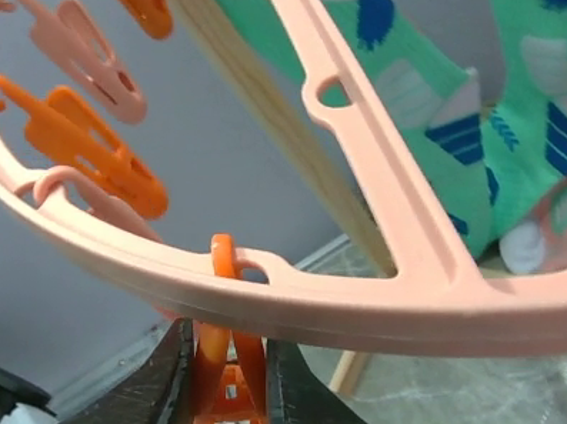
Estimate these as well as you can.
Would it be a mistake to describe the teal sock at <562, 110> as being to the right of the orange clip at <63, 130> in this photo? no
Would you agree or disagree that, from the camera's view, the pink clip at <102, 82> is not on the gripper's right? agree
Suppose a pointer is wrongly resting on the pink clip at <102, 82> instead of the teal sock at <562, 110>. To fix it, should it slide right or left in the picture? right
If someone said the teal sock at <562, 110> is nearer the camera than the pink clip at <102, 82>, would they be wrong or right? wrong
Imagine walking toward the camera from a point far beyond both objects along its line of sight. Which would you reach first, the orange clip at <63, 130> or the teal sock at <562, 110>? the teal sock
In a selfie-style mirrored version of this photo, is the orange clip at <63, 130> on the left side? no
